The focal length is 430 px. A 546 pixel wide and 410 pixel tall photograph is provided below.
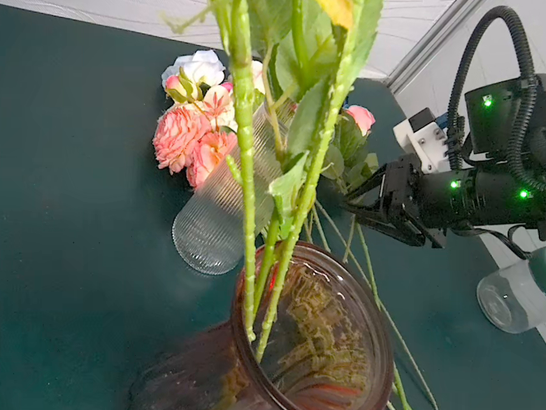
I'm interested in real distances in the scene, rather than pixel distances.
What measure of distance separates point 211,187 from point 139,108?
0.198 metres

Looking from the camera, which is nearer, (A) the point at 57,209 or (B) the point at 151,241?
(A) the point at 57,209

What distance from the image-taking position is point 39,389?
318mm

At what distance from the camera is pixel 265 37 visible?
15.6 centimetres

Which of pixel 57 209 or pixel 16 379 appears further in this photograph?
pixel 57 209

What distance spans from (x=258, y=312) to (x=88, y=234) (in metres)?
0.251

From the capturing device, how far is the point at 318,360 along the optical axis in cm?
25.4

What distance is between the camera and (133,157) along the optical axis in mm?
496

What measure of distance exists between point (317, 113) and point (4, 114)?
413 millimetres

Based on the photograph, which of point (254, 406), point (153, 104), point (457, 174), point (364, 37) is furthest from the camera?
point (153, 104)

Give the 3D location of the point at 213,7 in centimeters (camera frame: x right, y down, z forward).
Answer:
(-1.8, -5.2, 12.1)

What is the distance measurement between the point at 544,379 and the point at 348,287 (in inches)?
22.07

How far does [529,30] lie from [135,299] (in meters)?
0.784

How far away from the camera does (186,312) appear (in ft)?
1.401

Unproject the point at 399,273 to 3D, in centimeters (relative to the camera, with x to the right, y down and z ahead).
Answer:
(16.8, 8.9, 63.4)

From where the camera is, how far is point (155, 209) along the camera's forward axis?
1.553ft

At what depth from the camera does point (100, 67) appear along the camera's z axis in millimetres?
545

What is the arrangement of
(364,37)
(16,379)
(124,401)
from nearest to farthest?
(364,37) < (16,379) < (124,401)

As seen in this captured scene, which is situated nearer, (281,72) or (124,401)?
(281,72)

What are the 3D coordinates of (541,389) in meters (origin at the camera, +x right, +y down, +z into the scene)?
(0.360, 0.238, 0.658)

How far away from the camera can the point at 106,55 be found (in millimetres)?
564

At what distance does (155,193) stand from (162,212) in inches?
0.99

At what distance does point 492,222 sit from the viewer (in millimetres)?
435
